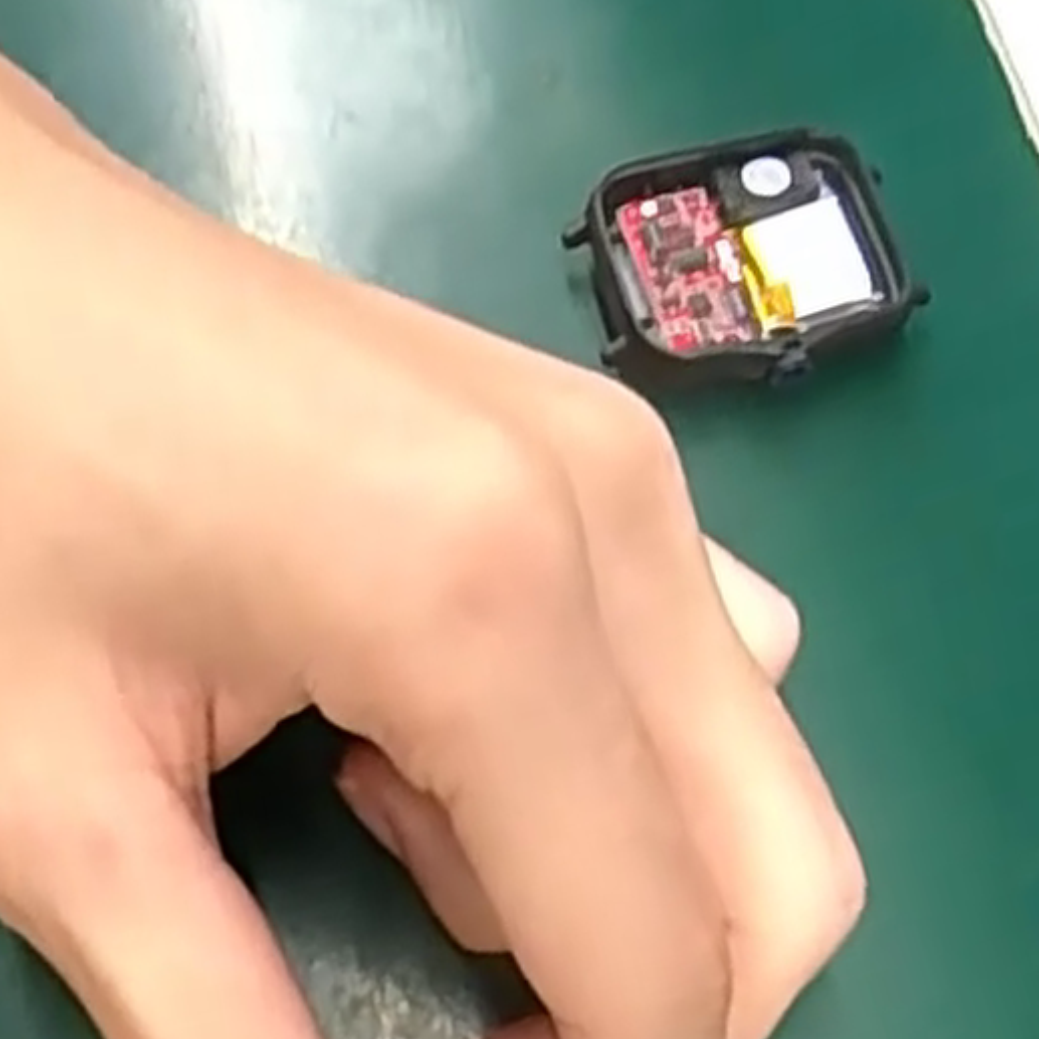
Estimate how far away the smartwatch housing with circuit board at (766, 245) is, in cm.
22.3
